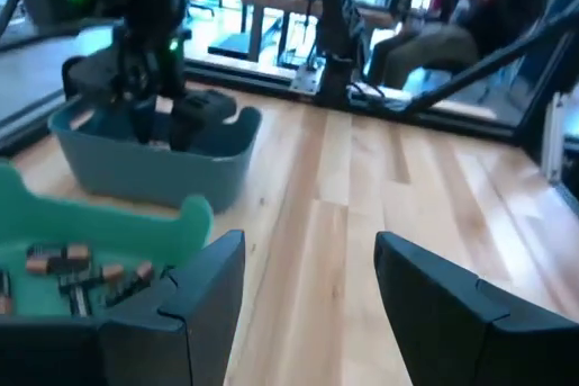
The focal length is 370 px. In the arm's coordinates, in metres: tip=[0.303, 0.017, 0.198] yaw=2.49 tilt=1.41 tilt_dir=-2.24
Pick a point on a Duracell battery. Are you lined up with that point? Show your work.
Duracell battery: pixel (0, 280)
Going straight down, the gripper lands: below the picture
Offset right in the picture ≈ -0.223 m
Offset up in the picture ≈ 0.132 m
Picture right, in the arm's axes = (cos(yaw), sin(yaw)) = (cos(2.49), sin(2.49)) = (-0.795, 0.606)
Picture up, in the arm's axes = (-sin(yaw), cos(yaw)) = (-0.606, -0.795)
Move = offset right · picture right + offset up · picture up = -0.223 · (-0.795, 0.606) + 0.132 · (-0.606, -0.795) = (0.097, -0.240) m
New position = tip + move = (0.303, 0.017) + (0.097, -0.240) = (0.400, -0.223) m
Length of the move = √(0.097² + (-0.240)²) = 0.259 m
Lined up (within 0.02 m)? 0.259 ≥ 0.02, so no
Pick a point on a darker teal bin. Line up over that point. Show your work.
Darker teal bin: pixel (125, 170)
Going straight down, the gripper lands: below the picture
Offset right in the picture ≈ -0.150 m
Offset up in the picture ≈ 0.226 m
Picture right, in the arm's axes = (cos(yaw), sin(yaw)) = (cos(2.49), sin(2.49)) = (-0.795, 0.606)
Picture up, in the arm's axes = (-sin(yaw), cos(yaw)) = (-0.606, -0.795)
Move = offset right · picture right + offset up · picture up = -0.150 · (-0.795, 0.606) + 0.226 · (-0.606, -0.795) = (-0.018, -0.271) m
New position = tip + move = (0.303, 0.017) + (-0.018, -0.271) = (0.285, -0.254) m
Length of the move = √((-0.018)² + (-0.271)²) = 0.272 m
Lined up already (within 0.02 m)? 0.272 ≥ 0.02, so no
